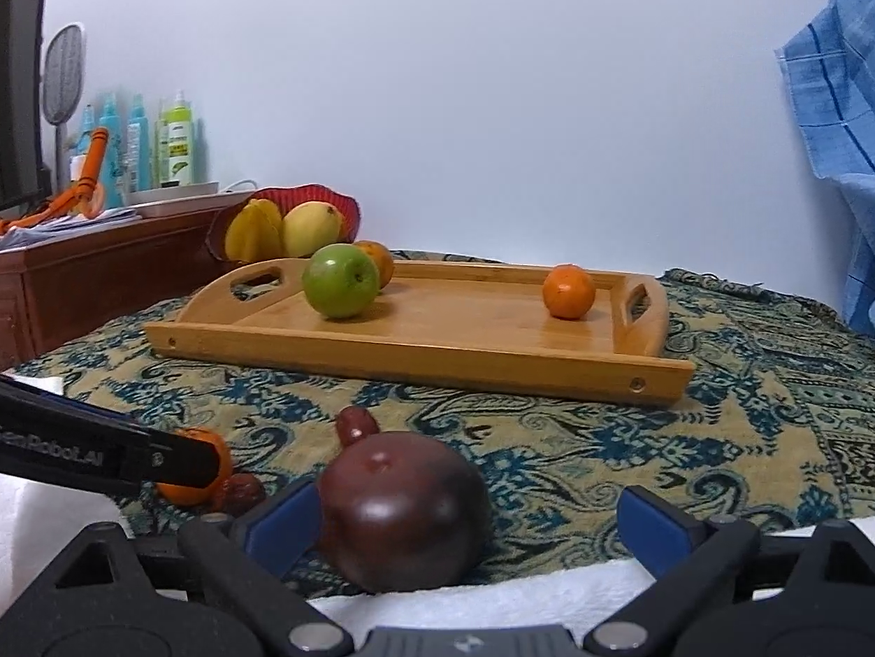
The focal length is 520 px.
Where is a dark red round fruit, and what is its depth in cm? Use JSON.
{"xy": [405, 507], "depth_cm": 16.0}
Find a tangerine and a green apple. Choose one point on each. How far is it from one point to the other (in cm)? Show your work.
Tangerine: pixel (567, 289), depth ≈ 38.9 cm
Green apple: pixel (342, 276), depth ≈ 37.9 cm
Gap in the image plane ≈ 16.9 cm
Depth gap = 38.9 - 37.9 = 1.0 cm
Straight-line distance = √(gap in the image plane² + depth gap²) = √(16.9² + 1.0²) = 16.9 cm
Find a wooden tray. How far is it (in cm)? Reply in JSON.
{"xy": [447, 324], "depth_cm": 39.6}
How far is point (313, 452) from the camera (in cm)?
24.6
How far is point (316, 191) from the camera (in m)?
0.756
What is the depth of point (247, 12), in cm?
77.8
